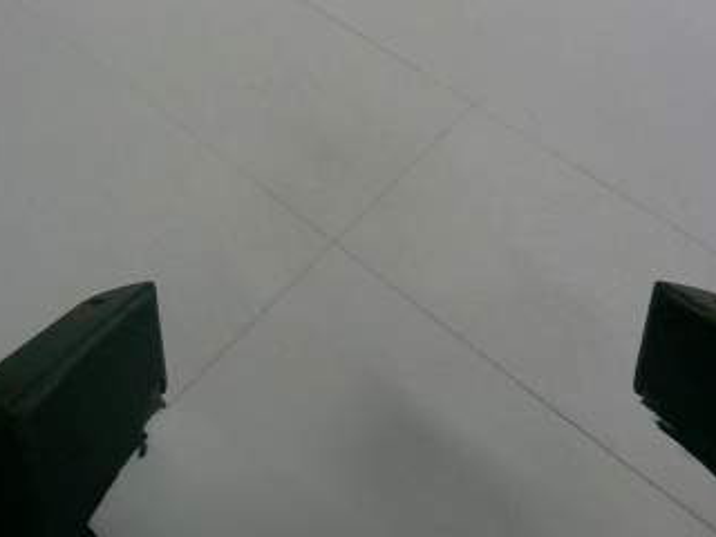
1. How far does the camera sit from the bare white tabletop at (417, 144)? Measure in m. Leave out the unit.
0.197
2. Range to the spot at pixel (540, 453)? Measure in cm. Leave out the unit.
14.6
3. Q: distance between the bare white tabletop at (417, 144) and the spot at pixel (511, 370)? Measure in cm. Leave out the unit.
9.6
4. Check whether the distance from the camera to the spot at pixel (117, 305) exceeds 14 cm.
No
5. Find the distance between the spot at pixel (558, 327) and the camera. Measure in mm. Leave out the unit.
165
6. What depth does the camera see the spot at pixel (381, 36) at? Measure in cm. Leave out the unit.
22.5
